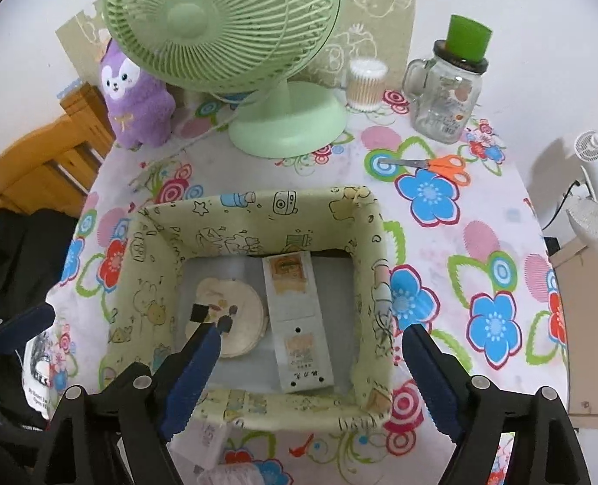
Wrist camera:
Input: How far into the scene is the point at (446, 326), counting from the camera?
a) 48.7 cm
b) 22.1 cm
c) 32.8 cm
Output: b
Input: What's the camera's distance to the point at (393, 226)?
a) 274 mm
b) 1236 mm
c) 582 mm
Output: a
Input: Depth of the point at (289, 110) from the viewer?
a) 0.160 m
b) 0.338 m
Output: b
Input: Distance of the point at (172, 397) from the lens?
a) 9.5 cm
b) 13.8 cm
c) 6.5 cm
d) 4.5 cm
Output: c
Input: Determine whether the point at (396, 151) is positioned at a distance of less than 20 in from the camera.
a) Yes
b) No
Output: a
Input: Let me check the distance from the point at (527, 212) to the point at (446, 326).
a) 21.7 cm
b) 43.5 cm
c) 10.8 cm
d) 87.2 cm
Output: a
